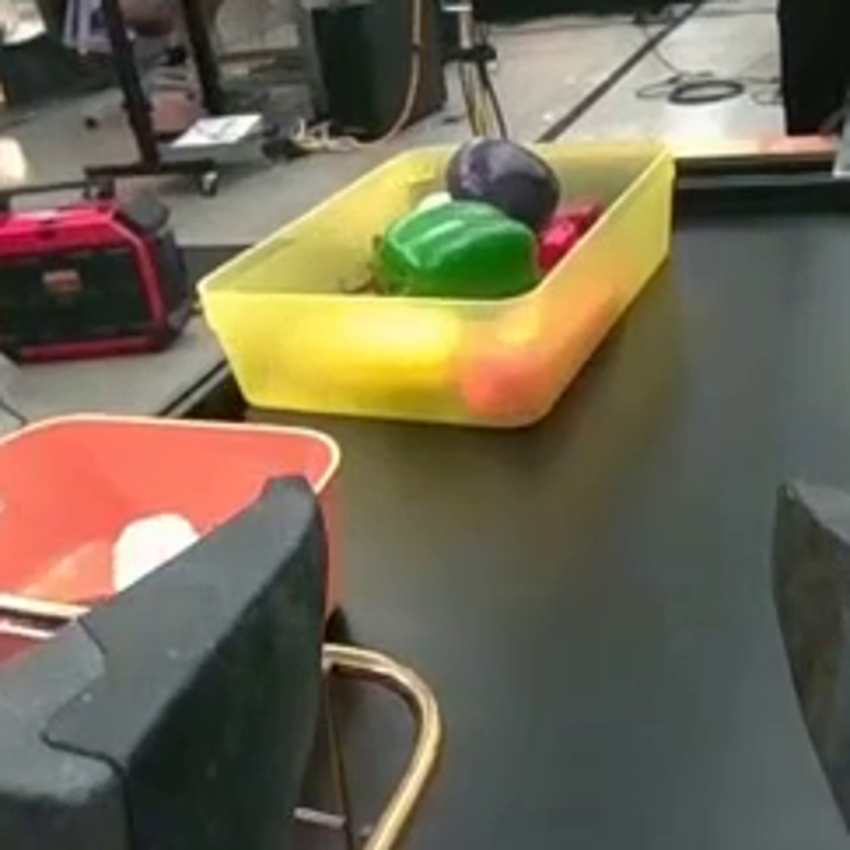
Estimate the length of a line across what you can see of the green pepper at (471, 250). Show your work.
Physical size ~ 8.1 cm
Edge pixels: (379, 250), (536, 250)
Size in the image = 536 - 379 = 157 px
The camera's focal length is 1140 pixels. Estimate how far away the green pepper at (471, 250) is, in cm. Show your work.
Distance from the camera = focal length * physical size / size in the image = 1140 * 8.1 / 157 = 58.8 cm
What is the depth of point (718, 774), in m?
0.32
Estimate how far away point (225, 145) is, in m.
4.44
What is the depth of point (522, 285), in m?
0.59
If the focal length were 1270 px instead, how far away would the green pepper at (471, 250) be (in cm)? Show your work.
Distance from the camera = focal length * physical size / size in the image = 1270 * 8.1 / 157 = 65.5 cm
